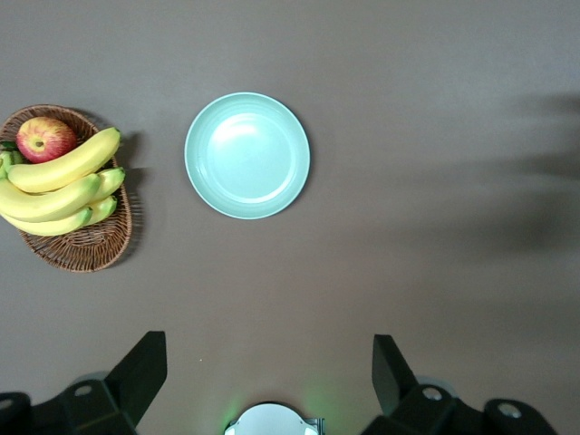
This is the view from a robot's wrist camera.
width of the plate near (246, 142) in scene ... 19.8cm
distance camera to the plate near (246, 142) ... 56.6cm
